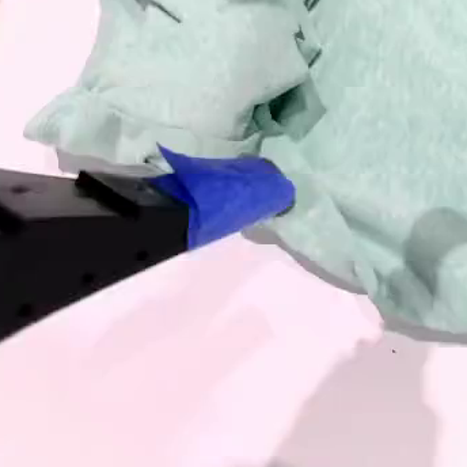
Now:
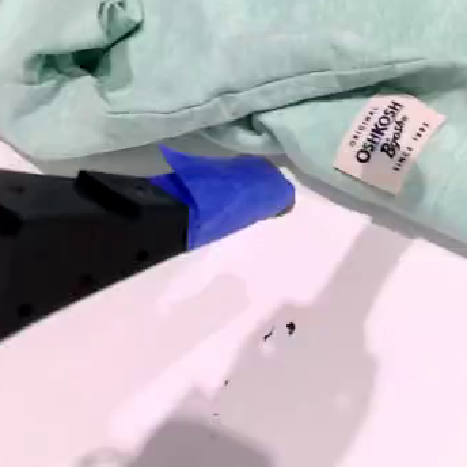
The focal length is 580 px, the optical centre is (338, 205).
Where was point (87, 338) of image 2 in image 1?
[316, 460]
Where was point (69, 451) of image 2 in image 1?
out of view
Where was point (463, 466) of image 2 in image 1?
out of view
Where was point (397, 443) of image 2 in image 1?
out of view
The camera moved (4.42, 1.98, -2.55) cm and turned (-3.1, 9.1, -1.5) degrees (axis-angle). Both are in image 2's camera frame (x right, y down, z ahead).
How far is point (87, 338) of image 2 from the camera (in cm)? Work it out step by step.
Match in image 1: (316, 460)
Lens distortion: too large to triangulate
Depth: about 18.1 cm
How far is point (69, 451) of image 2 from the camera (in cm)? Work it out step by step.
Match in image 1: out of view, so can't triangulate
Depth: about 17.2 cm
